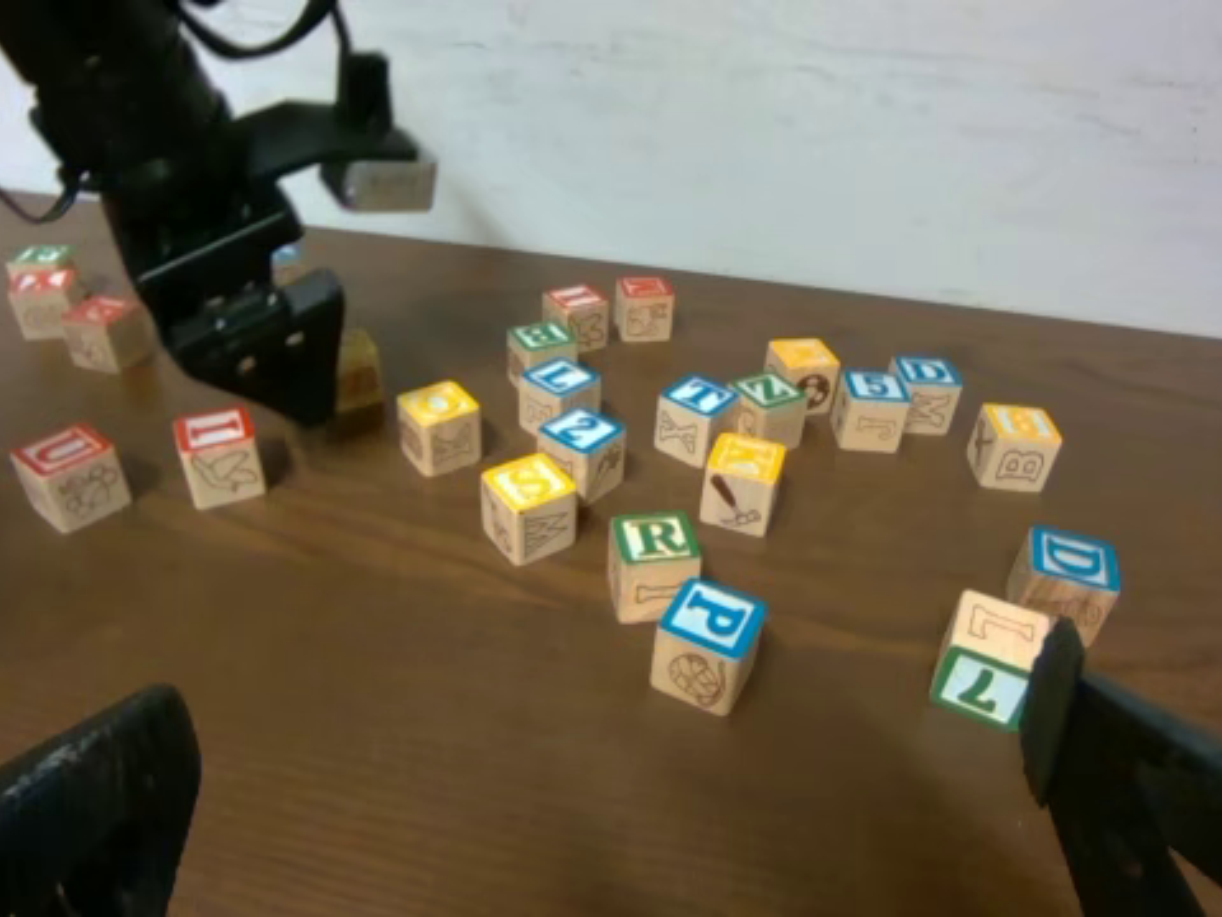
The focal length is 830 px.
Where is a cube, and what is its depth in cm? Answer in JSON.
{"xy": [709, 625], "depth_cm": 27.8}
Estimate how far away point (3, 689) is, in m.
0.278
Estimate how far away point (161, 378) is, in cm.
44.7
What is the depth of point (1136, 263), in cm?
54.4
